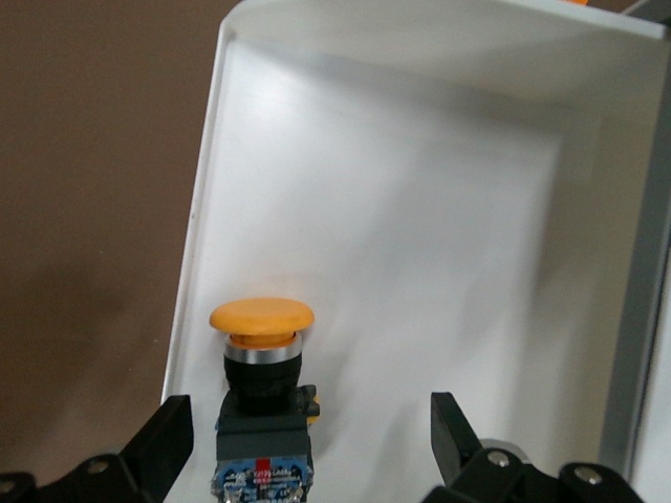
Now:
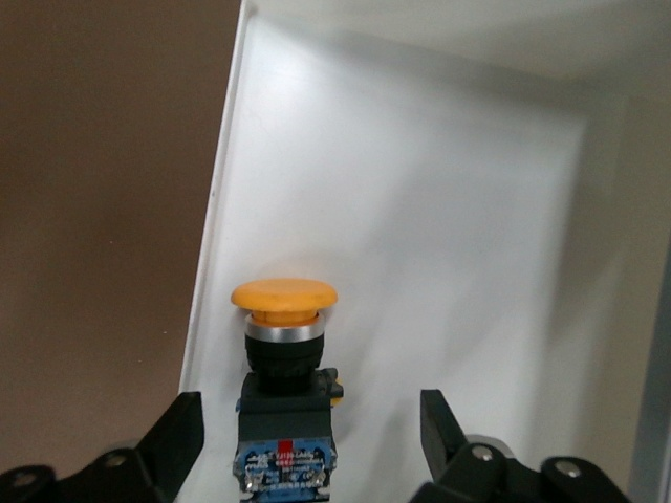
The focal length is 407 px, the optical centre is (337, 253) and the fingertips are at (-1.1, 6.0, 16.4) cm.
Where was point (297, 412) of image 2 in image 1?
[271, 432]
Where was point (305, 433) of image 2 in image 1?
[282, 451]
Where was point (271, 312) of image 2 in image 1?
[247, 335]
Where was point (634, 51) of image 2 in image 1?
[605, 74]
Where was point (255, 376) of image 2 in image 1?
[234, 395]
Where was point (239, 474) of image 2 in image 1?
[217, 492]
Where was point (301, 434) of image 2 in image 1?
[278, 452]
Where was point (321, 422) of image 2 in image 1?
[298, 441]
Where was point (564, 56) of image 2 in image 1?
[539, 76]
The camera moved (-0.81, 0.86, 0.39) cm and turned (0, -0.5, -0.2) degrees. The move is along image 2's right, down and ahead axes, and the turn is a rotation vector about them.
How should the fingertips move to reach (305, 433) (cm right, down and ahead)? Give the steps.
Match in image 1: (282, 451)
Lens distortion: small
With the camera's turn undone = (282, 451) rotated by (0, 0.5, 0.2) degrees = (285, 451)
Parallax in x = 285 - 305 = -20 px
Pixels from centre = 285 - 337 = -52 px
Depth = (focal length * move right - pixels from centre * move ahead) / parallax = (407 * (-0.81) - (-52) * 0.39) / (-20) = (-329.67 - (-20.28)) / (-20) = -309.39 / (-20) = 15.5 cm
Right of the camera = (x - centre x) * depth / focal length = (305 - 337) * 15.5 / 407 = -1.2 cm
Down from the camera = (y - centre y) * depth / focal length = (433 - 253) * 15.5 / 407 = 6.9 cm
From the fingertips = (right, down, depth) - fingertips = (-1.2, 6.9, 15.5) - (-1.1, 6.0, 16.4) = (-0.1, 0.9, -0.9) cm
Between the fingers? yes
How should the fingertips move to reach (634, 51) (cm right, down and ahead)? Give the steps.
Match in image 1: (605, 74)
Lens distortion: small
With the camera's turn undone = (605, 74) rotated by (0, 0.5, 0.2) degrees = (611, 74)
Parallax in x = 611 - 634 = -23 px
Pixels from centre = 611 - 337 = 274 px
Depth = (focal length * move right - pixels from centre * move ahead) / parallax = (407 * (-0.81) - 274 * 0.39) / (-23) = (-329.67 - 106.86) / (-23) = -436.53 / (-23) = 19.0 cm
Right of the camera ≈ 14.0 cm
Down from the camera ≈ -9.5 cm
From the fingertips = (right, down, depth) - fingertips = (14.0, -9.5, 19.0) - (-1.1, 6.0, 16.4) = (15.1, -15.5, 2.6) cm
Between the fingers? no
